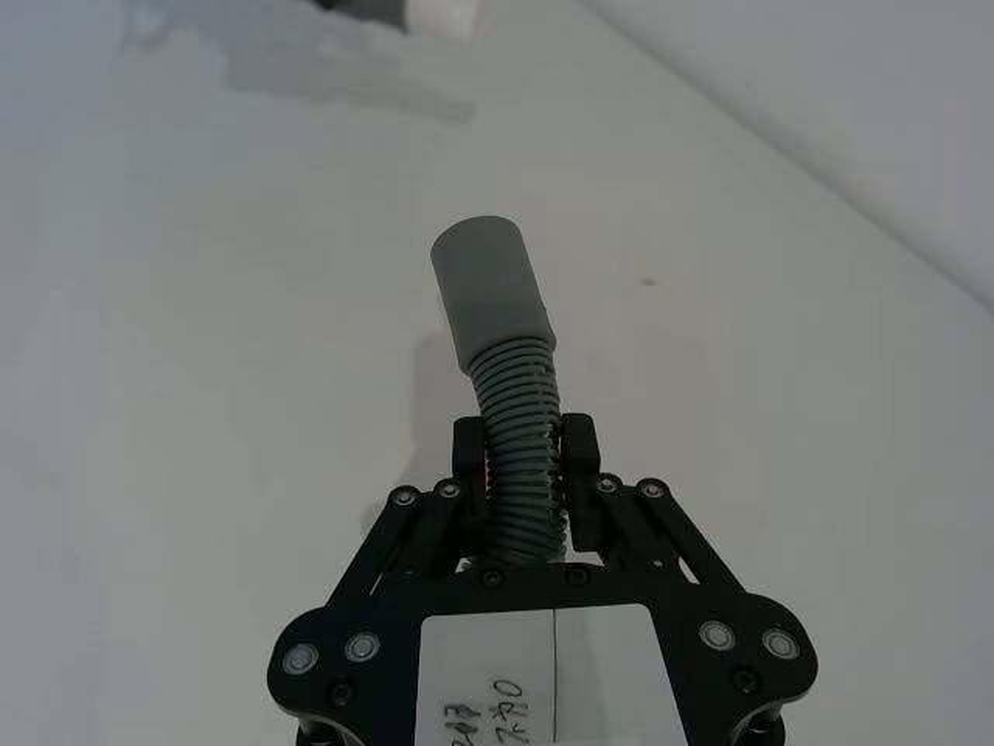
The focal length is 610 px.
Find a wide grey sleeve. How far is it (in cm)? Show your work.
Position in the image: (490, 288)
Endpoints: (443, 304), (535, 275)
Size in the image = sqrt((535 - 443)^2 + (304 - 275)^2) = 96 px
True size: about 2.7 cm
Depth = focal length * true size / size in the image = 610 * 2.7 / 96 = 17.2 cm
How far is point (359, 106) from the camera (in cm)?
31.6
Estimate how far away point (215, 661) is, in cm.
18.7
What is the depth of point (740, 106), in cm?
35.1
